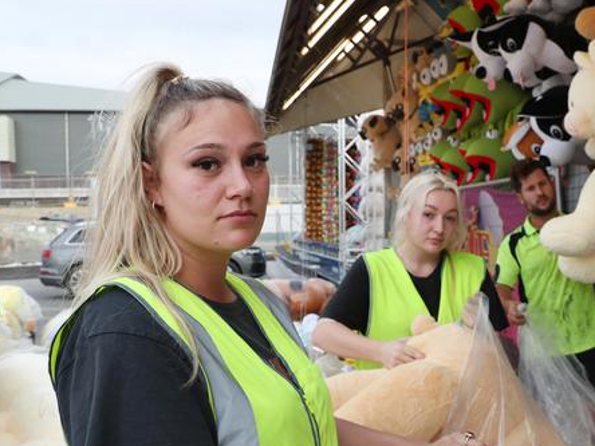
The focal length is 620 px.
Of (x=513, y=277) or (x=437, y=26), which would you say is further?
(x=437, y=26)

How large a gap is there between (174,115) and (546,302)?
8.76 ft

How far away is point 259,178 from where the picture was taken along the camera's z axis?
3.34 ft

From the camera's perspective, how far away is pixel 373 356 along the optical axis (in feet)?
6.50

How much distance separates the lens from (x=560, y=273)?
314 centimetres

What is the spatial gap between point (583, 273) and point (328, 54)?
6031mm

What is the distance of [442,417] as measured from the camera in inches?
64.9

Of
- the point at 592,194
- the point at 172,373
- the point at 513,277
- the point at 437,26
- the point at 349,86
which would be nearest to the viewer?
the point at 172,373

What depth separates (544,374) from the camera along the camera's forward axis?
1781 mm

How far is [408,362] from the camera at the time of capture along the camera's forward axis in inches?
70.8

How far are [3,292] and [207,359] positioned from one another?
3.35 meters

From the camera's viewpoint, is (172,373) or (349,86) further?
(349,86)

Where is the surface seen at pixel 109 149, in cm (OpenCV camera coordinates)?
(-31, -12, 102)

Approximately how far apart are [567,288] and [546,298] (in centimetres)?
11

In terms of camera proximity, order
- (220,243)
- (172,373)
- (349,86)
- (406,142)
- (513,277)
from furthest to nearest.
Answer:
(349,86) → (406,142) → (513,277) → (220,243) → (172,373)

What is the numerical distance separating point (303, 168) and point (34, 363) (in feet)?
31.1

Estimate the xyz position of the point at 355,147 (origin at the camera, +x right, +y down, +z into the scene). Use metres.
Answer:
(1.19, -1.53, 12.57)

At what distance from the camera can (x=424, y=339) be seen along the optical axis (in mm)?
1889

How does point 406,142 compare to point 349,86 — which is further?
point 349,86

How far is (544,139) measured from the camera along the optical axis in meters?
4.32

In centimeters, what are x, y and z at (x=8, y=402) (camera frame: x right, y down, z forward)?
(-108, 67, 234)

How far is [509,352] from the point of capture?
191 cm

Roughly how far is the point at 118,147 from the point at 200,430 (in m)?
0.46
